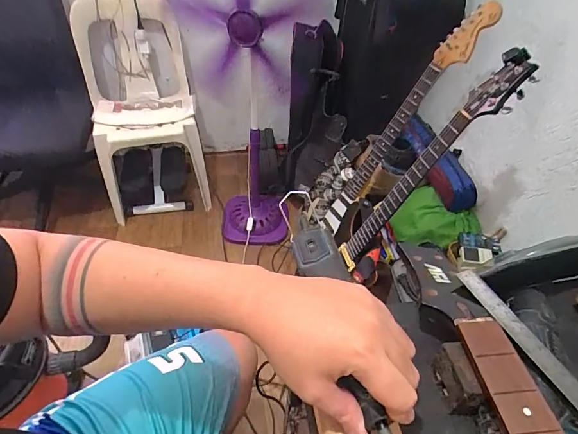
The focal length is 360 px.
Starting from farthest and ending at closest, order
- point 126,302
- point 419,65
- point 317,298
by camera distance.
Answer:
point 419,65, point 126,302, point 317,298

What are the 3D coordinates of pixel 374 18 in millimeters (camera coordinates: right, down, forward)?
(310, -715, 1297)

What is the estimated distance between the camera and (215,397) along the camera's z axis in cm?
57.7

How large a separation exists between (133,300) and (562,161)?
1046 millimetres

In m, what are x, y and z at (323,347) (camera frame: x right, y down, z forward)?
(0.025, 0.095, 0.264)

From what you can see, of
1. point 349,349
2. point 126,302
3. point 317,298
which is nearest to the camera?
point 349,349

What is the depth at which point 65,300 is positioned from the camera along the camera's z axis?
340 millimetres

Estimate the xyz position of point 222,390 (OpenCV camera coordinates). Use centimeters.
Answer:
(-10.8, 28.4, 59.0)

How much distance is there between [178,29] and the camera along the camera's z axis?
119.4 cm

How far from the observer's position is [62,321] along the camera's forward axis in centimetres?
35.0

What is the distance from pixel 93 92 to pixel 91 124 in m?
0.12

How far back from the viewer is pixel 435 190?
126.9 centimetres

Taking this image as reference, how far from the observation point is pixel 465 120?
2.547 ft

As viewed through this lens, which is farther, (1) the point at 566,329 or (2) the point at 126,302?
(1) the point at 566,329

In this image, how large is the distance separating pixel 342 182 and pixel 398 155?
26.6 cm

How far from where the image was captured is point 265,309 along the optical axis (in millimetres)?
286

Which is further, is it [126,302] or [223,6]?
[223,6]

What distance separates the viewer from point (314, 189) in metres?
1.31

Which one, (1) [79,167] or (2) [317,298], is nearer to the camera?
(2) [317,298]

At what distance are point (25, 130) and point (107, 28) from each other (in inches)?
20.49

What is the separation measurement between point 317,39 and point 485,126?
32.70 inches

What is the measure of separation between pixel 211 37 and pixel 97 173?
756mm

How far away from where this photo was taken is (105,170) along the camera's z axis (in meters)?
1.35
